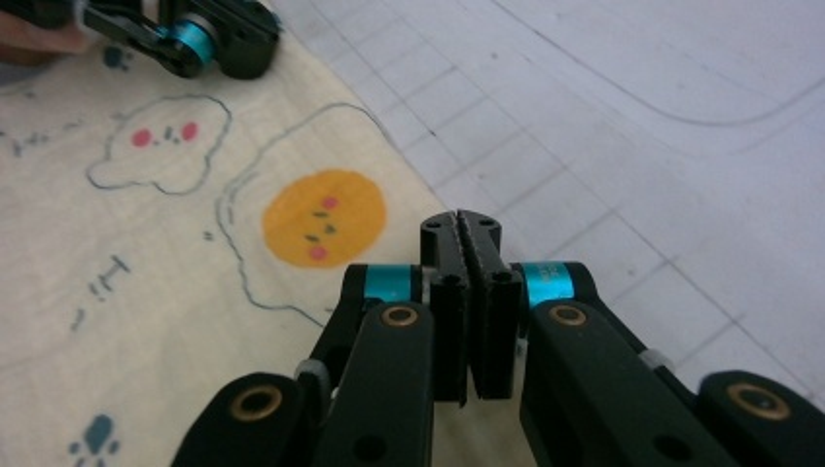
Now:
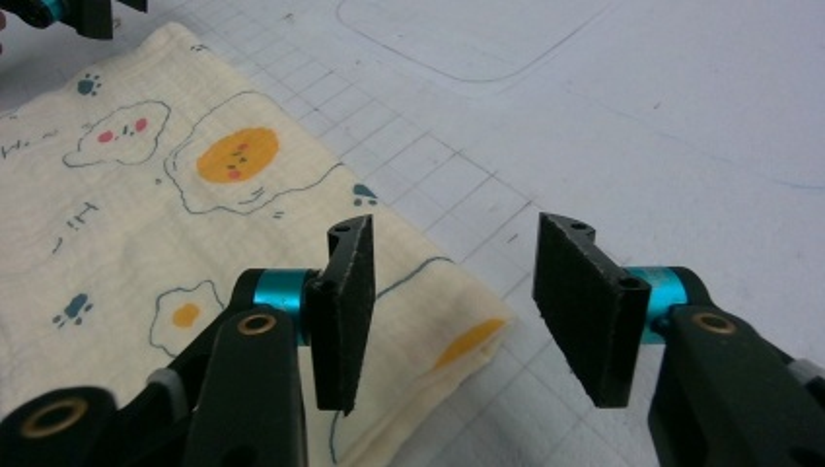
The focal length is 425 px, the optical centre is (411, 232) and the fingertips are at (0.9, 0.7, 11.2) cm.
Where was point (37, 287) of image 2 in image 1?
[51, 389]
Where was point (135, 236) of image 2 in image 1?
[178, 326]
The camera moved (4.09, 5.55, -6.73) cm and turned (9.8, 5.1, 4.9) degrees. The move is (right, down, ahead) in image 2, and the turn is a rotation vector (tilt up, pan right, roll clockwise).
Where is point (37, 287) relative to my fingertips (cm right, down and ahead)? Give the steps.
In image 1: (51, 389)
Lens distortion: small
Corrected for the turn = (51, 389) rotated by (-9.8, -5.1, -4.9) degrees = (-39, 537)
Parallax in y = 537 - 287 = 250 px
Pixels from centre = 537 - 232 = 305 px
Depth = (focal length * move down - pixels from centre * move ahead) / parallax = (425 * 5.55 - 305 * (-6.73)) / 250 = (2358.75 - (-2052.65)) / 250 = 4411.4 / 250 = 17.6 cm
Right of the camera ~ -15.7 cm
Down from the camera ~ 2.3 cm
Offset = (right, down, depth) - fingertips = (-15.7, 2.3, 17.6) - (0.9, 0.7, 11.2) = (-16.6, 1.6, 6.4) cm
Between the fingers? no
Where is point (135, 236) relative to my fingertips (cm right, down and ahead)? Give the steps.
In image 1: (178, 326)
Lens distortion: small
Corrected for the turn = (178, 326) rotated by (-9.8, -5.1, -4.9) degrees = (123, 438)
Parallax in y = 438 - 236 = 202 px
Pixels from centre = 438 - 232 = 206 px
Depth = (focal length * move down - pixels from centre * move ahead) / parallax = (425 * 5.55 - 206 * (-6.73)) / 202 = (2358.75 - (-1386.38)) / 202 = 3745.13 / 202 = 18.5 cm
Right of the camera = (x - centre x) * depth / focal length = (135 - 411) * 18.5 / 425 = -12.0 cm
Down from the camera = (y - centre y) * depth / focal length = (236 - 232) * 18.5 / 425 = 0.2 cm
Offset = (right, down, depth) - fingertips = (-12.0, 0.2, 18.5) - (0.9, 0.7, 11.2) = (-12.9, -0.5, 7.3) cm
Between the fingers? no
